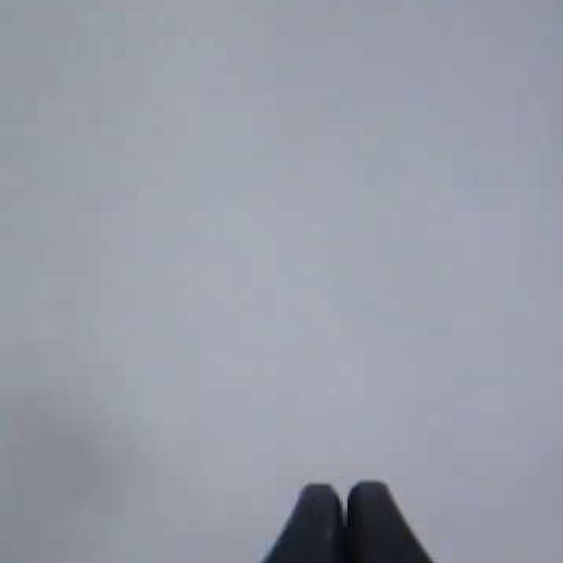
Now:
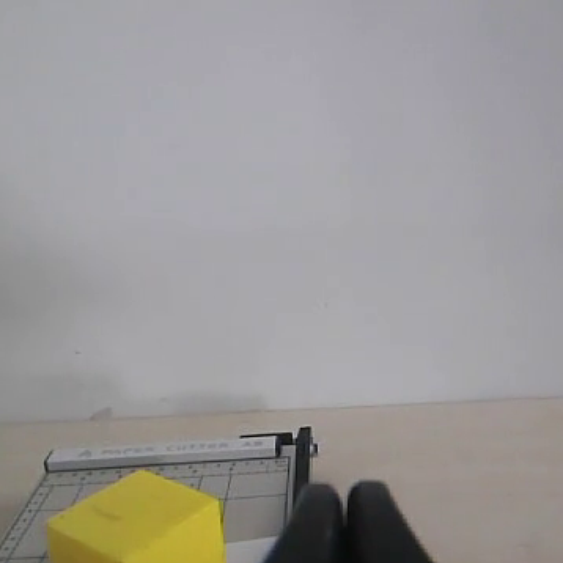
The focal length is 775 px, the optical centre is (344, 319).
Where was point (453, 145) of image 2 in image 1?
[496, 432]
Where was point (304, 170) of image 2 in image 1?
[362, 464]
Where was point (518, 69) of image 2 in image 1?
[546, 365]
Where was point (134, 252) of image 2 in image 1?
[210, 549]
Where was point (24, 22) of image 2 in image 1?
[118, 361]
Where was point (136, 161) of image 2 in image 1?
[211, 467]
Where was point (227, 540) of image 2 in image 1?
out of view
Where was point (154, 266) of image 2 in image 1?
[229, 561]
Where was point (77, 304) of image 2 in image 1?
out of view
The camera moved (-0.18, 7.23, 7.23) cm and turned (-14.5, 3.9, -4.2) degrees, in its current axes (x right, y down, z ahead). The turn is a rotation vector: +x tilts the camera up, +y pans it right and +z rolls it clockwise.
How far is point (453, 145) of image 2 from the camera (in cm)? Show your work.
Match in image 1: (496, 432)
Lens distortion: small
Without the rotation = (496, 432) rotated by (14.5, -3.9, 4.2) degrees = (440, 243)
Shift in y = 243 − 145 = 98 px
Pixels from centre = 243 − 319 = -76 px
Depth = (focal length × move down − pixels from centre × move ahead) / shift = (775 × 7.23 − (-76) × 7.23) / 98 = (5603.25 − (-549.48)) / 98 = 6152.73 / 98 = 62.8 cm
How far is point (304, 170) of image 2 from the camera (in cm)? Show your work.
Match in image 1: (362, 464)
Lens distortion: small
Without the rotation = (362, 464) rotated by (14.5, -3.9, 4.2) degrees = (306, 265)
Shift in y = 265 − 170 = 95 px
Pixels from centre = 265 − 319 = -54 px
Depth = (focal length × move down − pixels from centre × move ahead) / shift = (775 × 7.23 − (-54) × 7.23) / 95 = (5603.25 − (-390.42)) / 95 = 5993.67 / 95 = 63.1 cm
